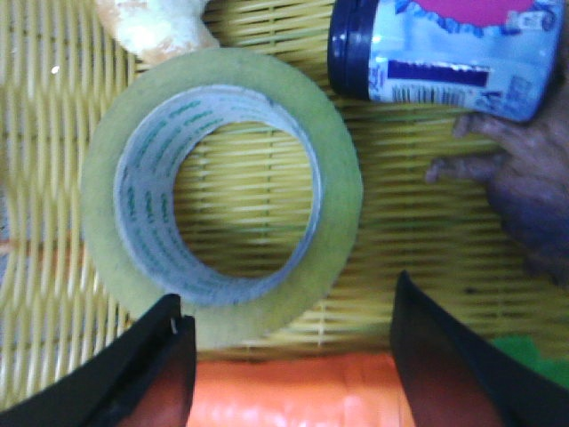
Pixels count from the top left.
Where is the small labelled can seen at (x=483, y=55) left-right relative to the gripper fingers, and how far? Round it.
right by 3 in
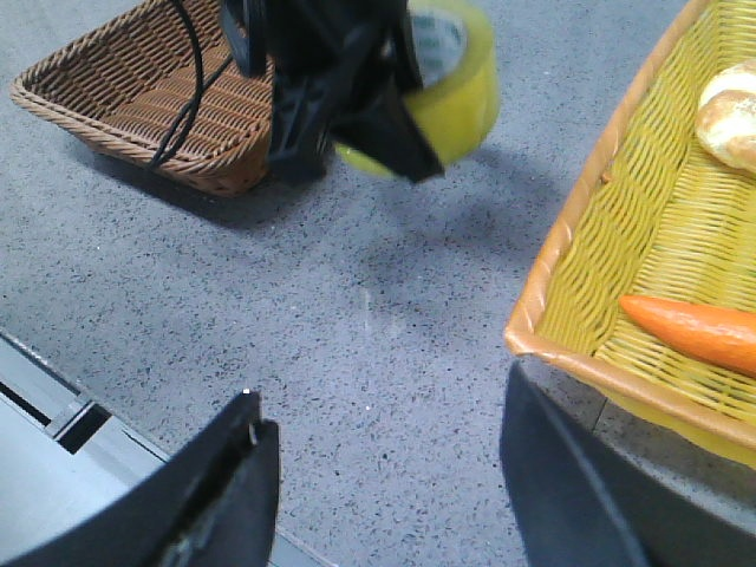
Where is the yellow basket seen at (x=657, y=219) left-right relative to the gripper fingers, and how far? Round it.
right by 7 in
